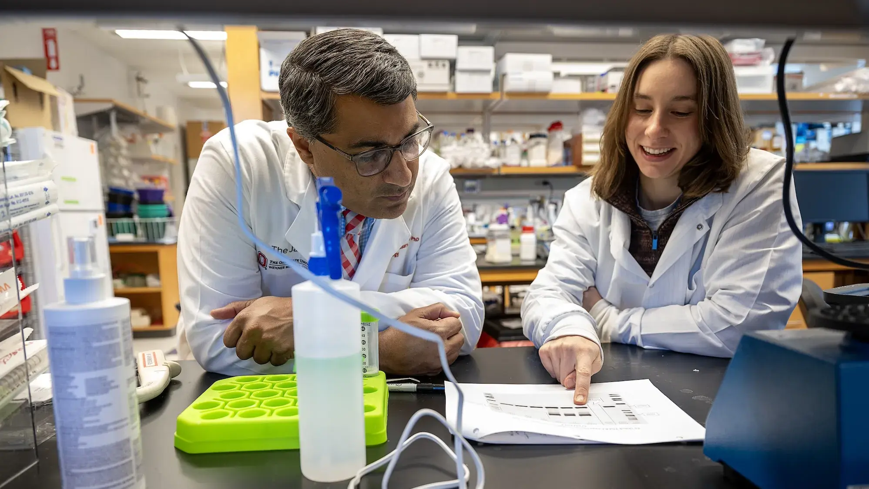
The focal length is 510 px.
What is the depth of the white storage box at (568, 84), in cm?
301.2
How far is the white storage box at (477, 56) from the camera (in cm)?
283.0
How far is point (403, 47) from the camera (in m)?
2.734
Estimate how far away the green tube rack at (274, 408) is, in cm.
58.6
